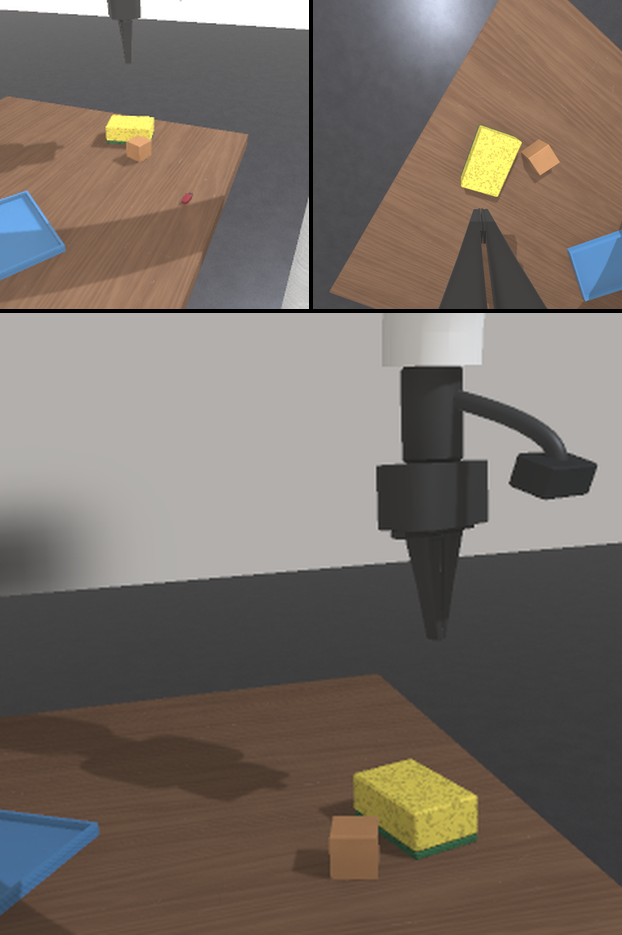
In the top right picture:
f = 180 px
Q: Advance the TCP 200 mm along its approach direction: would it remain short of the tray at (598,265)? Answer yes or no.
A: No
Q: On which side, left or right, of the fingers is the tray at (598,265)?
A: Right
